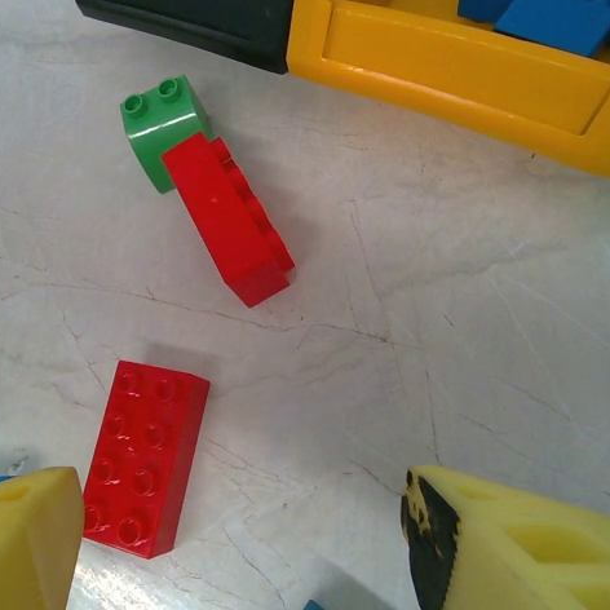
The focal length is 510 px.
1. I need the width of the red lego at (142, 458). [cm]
3.5
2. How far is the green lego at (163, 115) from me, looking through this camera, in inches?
8.3
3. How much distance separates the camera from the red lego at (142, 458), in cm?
17.8
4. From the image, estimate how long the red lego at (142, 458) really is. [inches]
2.4
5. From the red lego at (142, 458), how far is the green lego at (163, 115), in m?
0.136
